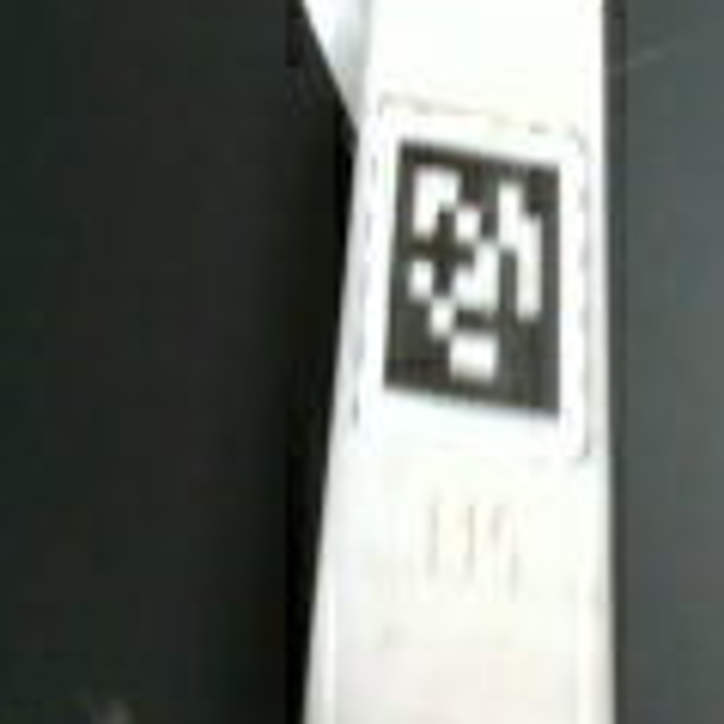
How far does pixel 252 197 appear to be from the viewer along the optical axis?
150 millimetres

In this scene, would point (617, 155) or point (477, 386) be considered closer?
point (477, 386)

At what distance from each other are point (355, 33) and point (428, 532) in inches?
2.88

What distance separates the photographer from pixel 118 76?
157 millimetres

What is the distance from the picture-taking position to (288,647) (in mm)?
128

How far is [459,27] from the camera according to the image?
0.120 metres

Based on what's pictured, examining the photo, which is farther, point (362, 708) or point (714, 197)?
point (714, 197)

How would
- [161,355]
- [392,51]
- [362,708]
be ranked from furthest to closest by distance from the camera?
[161,355] > [392,51] > [362,708]

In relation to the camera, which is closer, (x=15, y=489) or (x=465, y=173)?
(x=465, y=173)

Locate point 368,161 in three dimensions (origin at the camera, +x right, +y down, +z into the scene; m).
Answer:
(0.001, -0.013, 0.114)

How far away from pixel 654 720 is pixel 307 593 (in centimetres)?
4.7

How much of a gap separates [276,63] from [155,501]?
0.152 feet

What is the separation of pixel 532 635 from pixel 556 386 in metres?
0.017

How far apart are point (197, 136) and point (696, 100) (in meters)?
0.082

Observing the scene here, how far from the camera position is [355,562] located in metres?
0.099

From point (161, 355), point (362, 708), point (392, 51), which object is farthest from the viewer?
point (161, 355)

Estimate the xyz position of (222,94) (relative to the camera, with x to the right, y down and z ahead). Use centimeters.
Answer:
(-2.2, -2.4, 15.6)

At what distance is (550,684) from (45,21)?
106 mm

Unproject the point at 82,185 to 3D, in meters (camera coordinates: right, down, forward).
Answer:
(-0.041, -0.015, 0.151)

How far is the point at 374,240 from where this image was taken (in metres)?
0.110

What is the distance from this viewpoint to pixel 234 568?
0.432 feet

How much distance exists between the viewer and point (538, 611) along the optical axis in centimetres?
9.7

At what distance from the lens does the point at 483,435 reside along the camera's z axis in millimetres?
103
